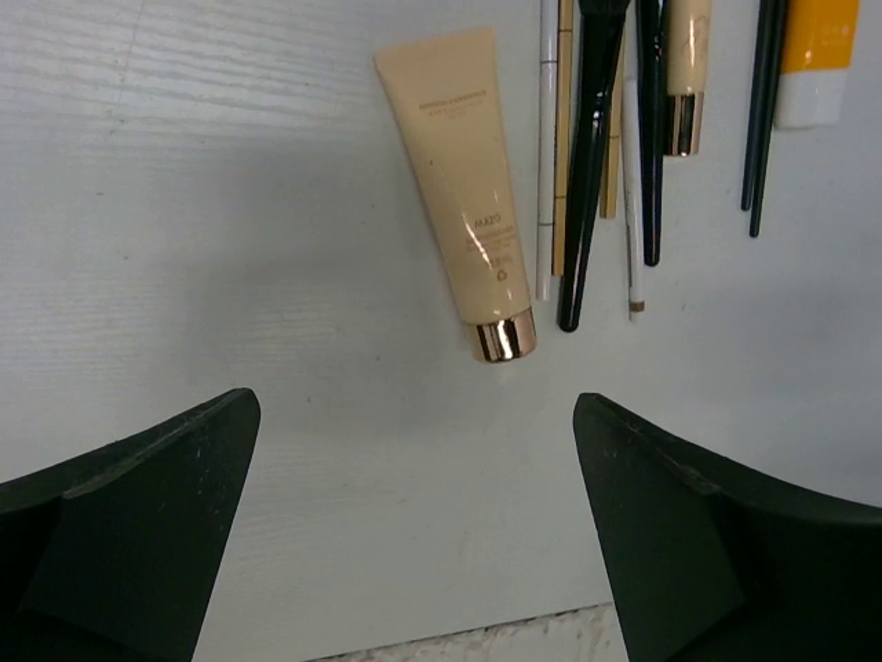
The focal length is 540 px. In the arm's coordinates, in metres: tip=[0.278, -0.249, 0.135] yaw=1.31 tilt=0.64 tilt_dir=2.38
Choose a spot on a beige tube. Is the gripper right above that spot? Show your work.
Beige tube: pixel (438, 82)
Spot straight below the gripper: (341, 300)
Gap right in the image ≈ 0.044 m
Gap up in the image ≈ 0.094 m
Image right, in the arm's axes = (cos(yaw), sin(yaw)) = (cos(1.31), sin(1.31)) = (0.258, 0.966)
Image up, in the arm's axes = (-sin(yaw), cos(yaw)) = (-0.966, 0.258)
Move = gap right × image right + gap up × image up = 0.044 × (0.258, 0.966) + 0.094 × (-0.966, 0.258) = (-0.079, 0.067) m
New position = tip + move = (0.278, -0.249) + (-0.079, 0.067) = (0.199, -0.182) m
Distance to move = √((-0.079)² + 0.067²) = 0.104 m
Lined up (within 0.02 m)? 0.104 ≥ 0.02, so no
